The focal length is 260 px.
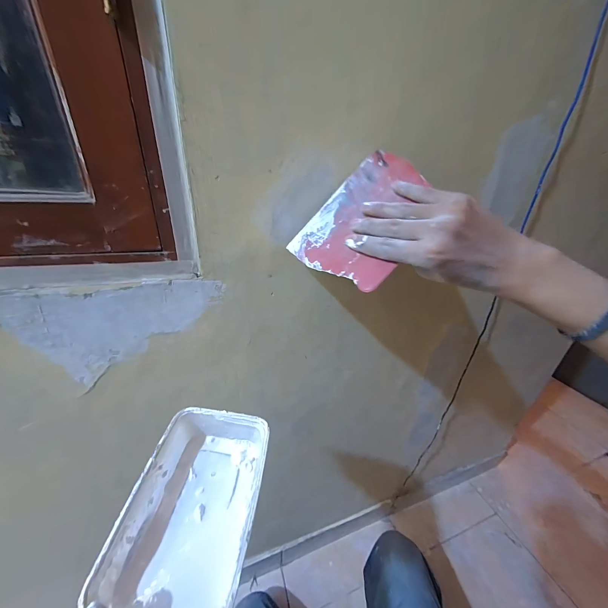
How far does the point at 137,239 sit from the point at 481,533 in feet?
4.38

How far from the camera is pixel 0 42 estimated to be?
249mm

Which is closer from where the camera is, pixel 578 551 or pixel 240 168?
pixel 240 168

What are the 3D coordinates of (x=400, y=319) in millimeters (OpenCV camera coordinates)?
(248, 39, 655)

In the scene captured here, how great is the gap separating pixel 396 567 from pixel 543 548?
708mm

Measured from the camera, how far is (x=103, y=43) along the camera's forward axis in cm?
22.0

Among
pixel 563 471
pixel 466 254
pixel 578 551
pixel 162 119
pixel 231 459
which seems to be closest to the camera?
pixel 466 254

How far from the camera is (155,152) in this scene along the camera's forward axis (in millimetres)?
264

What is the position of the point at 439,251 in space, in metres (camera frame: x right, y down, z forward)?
(0.121, -0.046, 0.227)

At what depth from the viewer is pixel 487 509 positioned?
0.96 meters

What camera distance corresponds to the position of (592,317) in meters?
0.21

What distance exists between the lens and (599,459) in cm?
119.2

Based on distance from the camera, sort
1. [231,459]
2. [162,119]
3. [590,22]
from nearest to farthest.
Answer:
[162,119], [231,459], [590,22]

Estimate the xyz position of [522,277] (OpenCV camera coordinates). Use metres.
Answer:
(0.198, -0.024, 0.232)

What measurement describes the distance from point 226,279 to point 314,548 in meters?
0.96

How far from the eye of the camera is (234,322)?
383 mm

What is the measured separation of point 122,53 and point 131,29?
0.79 inches

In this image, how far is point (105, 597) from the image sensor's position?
21.2 centimetres

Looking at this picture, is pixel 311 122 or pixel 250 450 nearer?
pixel 311 122

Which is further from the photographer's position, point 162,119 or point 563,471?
point 563,471

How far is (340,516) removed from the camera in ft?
2.62

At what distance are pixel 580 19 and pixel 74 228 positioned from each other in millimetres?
701

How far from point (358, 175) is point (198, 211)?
0.672 feet
